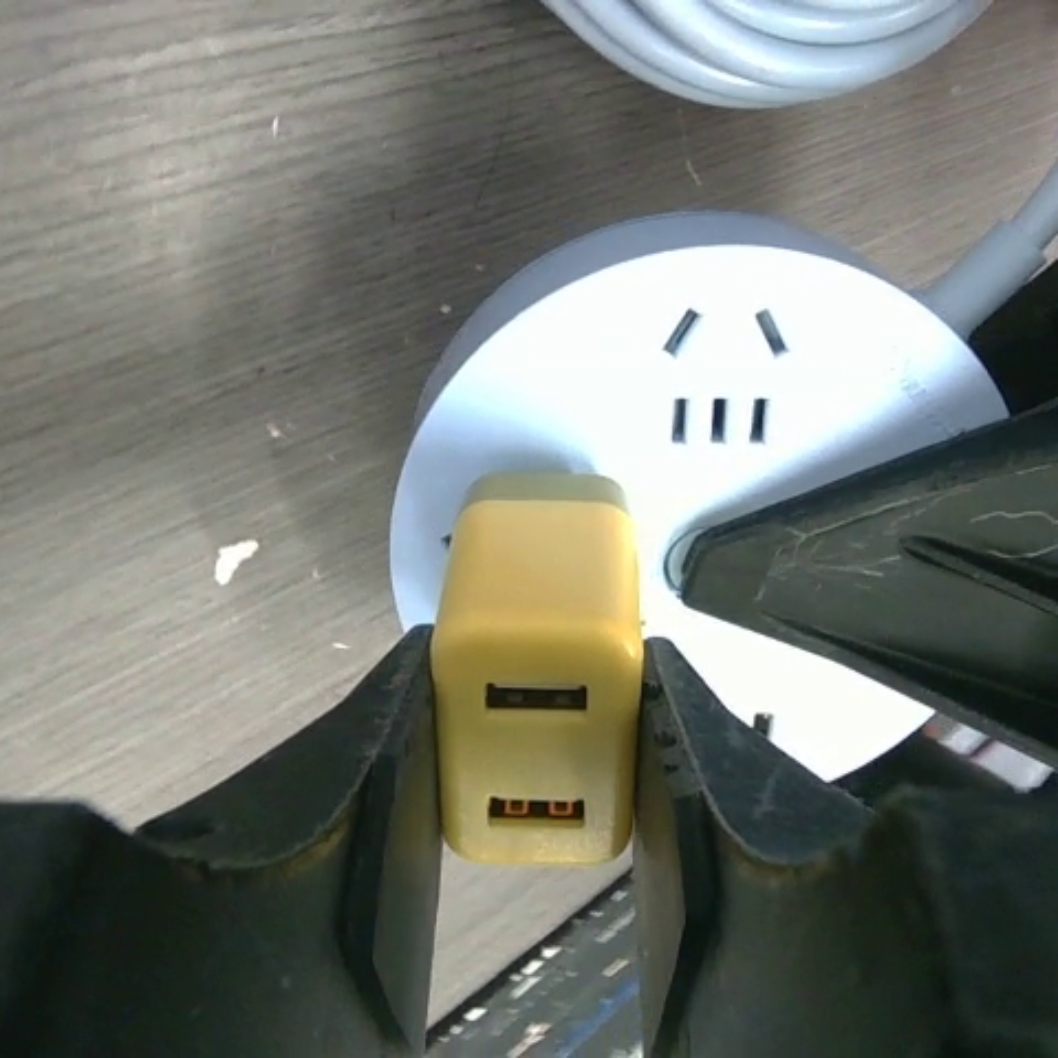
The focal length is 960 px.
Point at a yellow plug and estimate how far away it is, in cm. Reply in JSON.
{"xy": [536, 640], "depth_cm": 11.3}
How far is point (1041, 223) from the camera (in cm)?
16.8
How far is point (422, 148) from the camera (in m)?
0.184
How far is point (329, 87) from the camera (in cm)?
16.7
